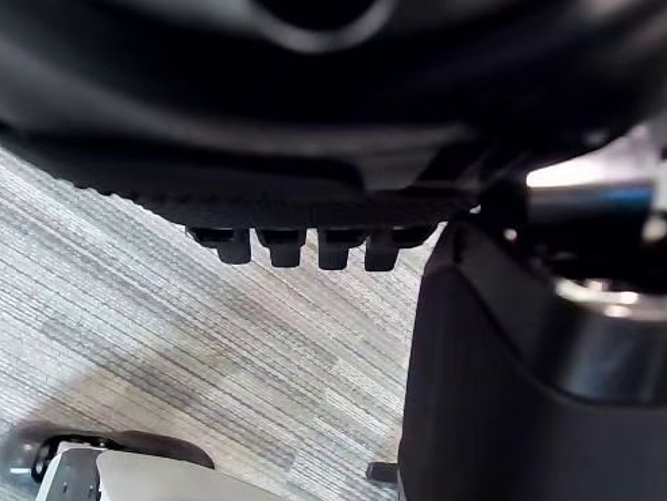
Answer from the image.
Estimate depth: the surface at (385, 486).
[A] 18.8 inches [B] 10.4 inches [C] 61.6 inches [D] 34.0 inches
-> A
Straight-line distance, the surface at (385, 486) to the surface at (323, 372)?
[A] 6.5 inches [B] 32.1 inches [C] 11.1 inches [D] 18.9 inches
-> A
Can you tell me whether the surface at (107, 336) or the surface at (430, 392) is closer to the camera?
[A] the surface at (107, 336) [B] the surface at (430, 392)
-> B
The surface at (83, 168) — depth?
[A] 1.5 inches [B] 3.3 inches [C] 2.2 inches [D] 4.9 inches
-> C
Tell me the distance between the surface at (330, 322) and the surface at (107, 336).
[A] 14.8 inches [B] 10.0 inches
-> B
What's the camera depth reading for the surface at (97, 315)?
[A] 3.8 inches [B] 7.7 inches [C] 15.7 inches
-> C
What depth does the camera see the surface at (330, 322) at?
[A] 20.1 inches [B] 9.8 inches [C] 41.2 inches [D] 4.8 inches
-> A
